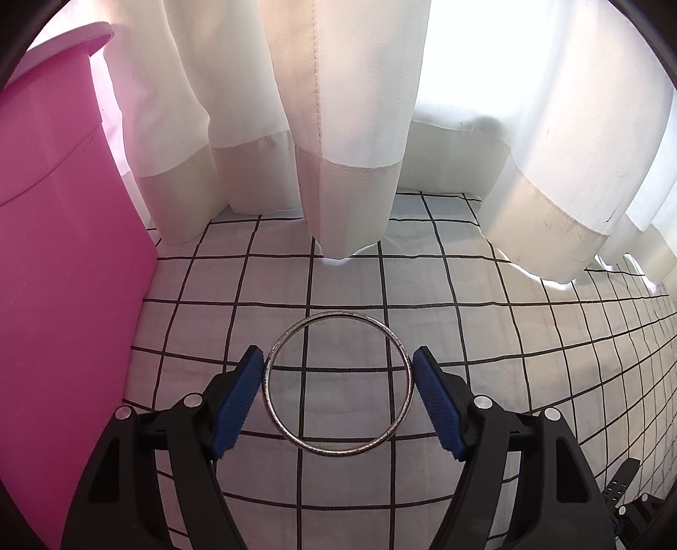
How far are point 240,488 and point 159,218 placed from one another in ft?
0.643

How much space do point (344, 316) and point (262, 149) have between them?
0.121 meters

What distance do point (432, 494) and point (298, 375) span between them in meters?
0.103

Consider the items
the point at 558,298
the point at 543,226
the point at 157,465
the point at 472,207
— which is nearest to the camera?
the point at 157,465

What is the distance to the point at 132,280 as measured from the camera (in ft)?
0.465

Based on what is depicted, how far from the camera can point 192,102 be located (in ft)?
0.378

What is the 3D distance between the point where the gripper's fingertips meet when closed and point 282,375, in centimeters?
3.6

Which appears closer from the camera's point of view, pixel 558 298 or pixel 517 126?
pixel 517 126

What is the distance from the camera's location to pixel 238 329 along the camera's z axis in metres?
0.152

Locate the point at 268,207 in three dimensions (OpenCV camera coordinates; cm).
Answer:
(-5.6, -6.2, 19.8)

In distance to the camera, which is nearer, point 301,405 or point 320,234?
point 301,405

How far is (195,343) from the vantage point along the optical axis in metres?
0.146

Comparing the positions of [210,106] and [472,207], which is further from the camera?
[472,207]

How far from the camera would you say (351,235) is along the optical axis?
163 mm

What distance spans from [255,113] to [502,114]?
17.6 cm

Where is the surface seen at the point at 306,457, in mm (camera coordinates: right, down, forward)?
(-16, 90, 113)

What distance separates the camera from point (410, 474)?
10.6cm

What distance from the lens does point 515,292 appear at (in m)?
0.165

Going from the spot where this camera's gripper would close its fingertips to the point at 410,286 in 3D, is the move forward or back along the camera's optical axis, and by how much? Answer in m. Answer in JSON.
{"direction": "forward", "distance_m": 0.038}

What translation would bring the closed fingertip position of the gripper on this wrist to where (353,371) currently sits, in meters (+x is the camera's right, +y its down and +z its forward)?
(0.009, 0.014, 0.009)

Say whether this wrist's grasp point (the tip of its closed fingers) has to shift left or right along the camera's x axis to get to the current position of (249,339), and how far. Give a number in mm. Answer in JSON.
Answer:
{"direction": "left", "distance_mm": 54}

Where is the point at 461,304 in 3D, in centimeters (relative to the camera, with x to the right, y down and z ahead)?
(8.3, 1.3, 16.0)

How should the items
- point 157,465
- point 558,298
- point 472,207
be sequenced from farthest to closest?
point 472,207 > point 558,298 > point 157,465

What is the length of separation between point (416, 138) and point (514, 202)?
0.285 ft

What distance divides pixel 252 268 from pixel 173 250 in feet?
0.268

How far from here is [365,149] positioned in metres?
0.110

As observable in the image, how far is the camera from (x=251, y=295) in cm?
16.5
